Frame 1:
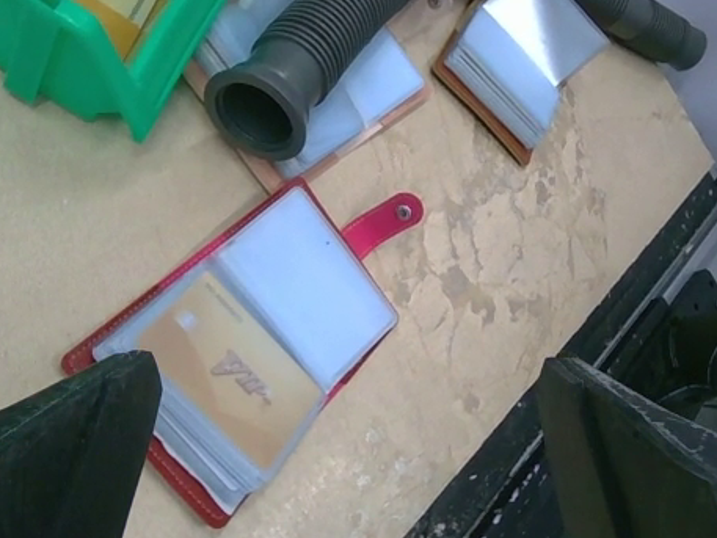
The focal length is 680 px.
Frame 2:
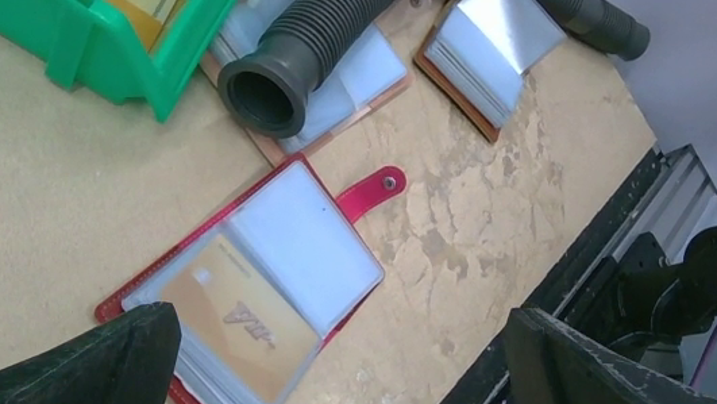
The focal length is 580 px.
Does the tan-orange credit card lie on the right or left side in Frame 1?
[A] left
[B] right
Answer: A
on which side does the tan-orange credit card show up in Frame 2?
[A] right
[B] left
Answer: B
